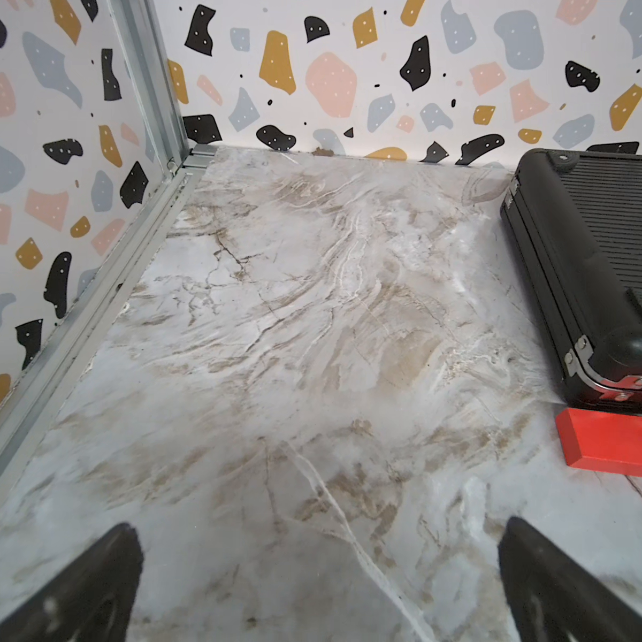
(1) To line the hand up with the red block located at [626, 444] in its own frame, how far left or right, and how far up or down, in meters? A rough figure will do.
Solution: Right 0.17 m, down 0.05 m.
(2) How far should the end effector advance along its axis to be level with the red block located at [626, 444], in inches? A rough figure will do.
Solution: Around 4 in.
